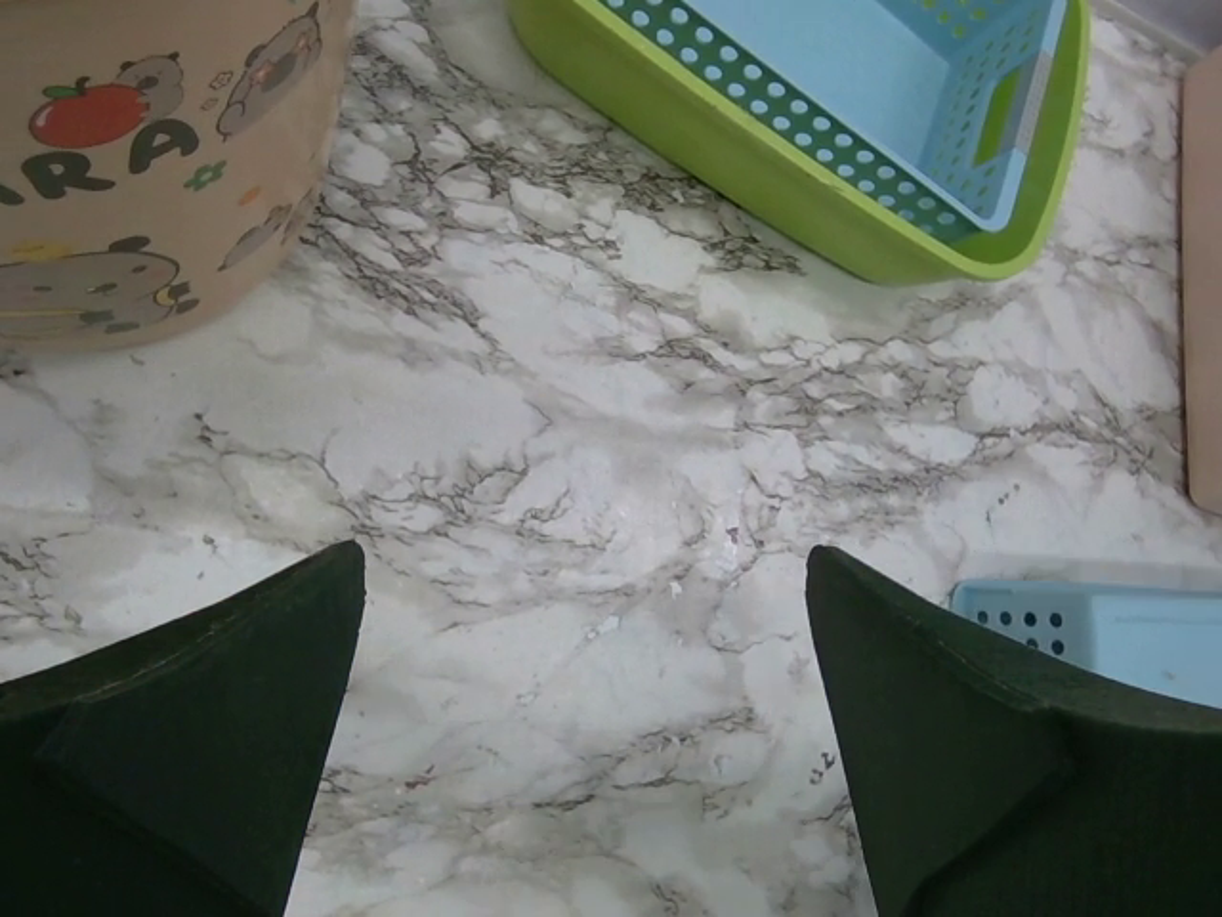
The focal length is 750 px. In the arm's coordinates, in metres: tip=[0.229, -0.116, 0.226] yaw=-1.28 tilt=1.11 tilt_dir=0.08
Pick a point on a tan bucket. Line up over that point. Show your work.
Tan bucket: pixel (167, 128)
Spot straight below the gripper: (417, 592)
Offset right in the image ≈ -0.089 m
Offset up in the image ≈ 0.101 m
Image right, in the arm's axes = (cos(yaw), sin(yaw)) = (cos(-1.28), sin(-1.28)) = (0.287, -0.958)
Image up, in the arm's axes = (-sin(yaw), cos(yaw)) = (0.958, 0.287)
Move = offset right × image right + offset up × image up = -0.089 × (0.287, -0.958) + 0.101 × (0.958, 0.287) = (0.071, 0.114) m
New position = tip + move = (0.229, -0.116) + (0.071, 0.114) = (0.300, -0.002) m
Distance to move = √(0.071² + 0.114²) = 0.134 m
Lined up before the move (within 0.02 m)? 0.134 ≥ 0.02, so no
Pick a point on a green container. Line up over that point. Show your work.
Green container: pixel (579, 39)
Spot straight below the gripper: (417, 592)
Offset right in the image ≈ 0.053 m
Offset up in the image ≈ 0.261 m
Image right, in the arm's axes = (cos(yaw), sin(yaw)) = (cos(-1.28), sin(-1.28)) = (0.287, -0.958)
Image up, in the arm's axes = (-sin(yaw), cos(yaw)) = (0.958, 0.287)
Move = offset right × image right + offset up × image up = 0.053 × (0.287, -0.958) + 0.261 × (0.958, 0.287) = (0.265, 0.024) m
New position = tip + move = (0.229, -0.116) + (0.265, 0.024) = (0.494, -0.092) m
Distance to move = √(0.265² + 0.024²) = 0.266 m
Lined up before the move (within 0.02 m)? 0.266 ≥ 0.02, so no
